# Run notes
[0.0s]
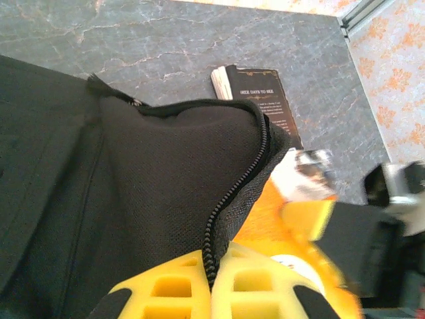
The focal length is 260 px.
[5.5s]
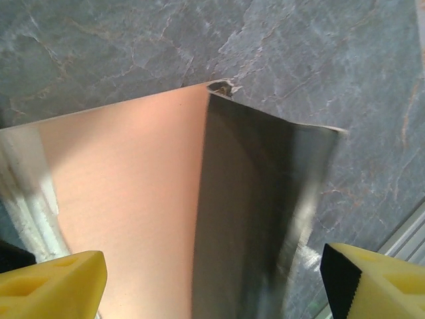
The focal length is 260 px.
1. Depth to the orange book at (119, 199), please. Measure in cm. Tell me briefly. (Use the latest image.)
Its depth is about 16.7 centimetres.
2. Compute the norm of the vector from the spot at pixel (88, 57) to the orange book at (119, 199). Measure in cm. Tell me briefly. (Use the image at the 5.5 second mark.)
Somewhere around 8.7 centimetres.
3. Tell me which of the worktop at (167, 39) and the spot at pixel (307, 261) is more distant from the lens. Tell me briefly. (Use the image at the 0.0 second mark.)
The worktop at (167, 39) is deeper.
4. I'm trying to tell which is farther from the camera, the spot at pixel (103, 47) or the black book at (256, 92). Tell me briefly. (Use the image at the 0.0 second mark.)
The black book at (256, 92) sits farther back.
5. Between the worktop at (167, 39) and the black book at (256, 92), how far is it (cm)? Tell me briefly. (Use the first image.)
roughly 18.1 centimetres
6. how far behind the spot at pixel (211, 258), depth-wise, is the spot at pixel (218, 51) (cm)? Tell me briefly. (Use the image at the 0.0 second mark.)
It's 40.4 centimetres farther away.
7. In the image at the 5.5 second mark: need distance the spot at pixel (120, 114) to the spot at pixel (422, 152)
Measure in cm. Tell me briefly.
They're about 37.1 centimetres apart.
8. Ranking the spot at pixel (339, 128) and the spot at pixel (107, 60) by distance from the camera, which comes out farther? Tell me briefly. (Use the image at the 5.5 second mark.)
The spot at pixel (339, 128) is the farther one.
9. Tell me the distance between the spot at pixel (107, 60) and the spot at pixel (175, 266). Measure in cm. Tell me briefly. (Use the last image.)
I get 14.7 centimetres.
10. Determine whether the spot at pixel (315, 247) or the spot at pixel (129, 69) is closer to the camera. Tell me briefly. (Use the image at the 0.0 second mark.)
Going with the spot at pixel (315, 247).
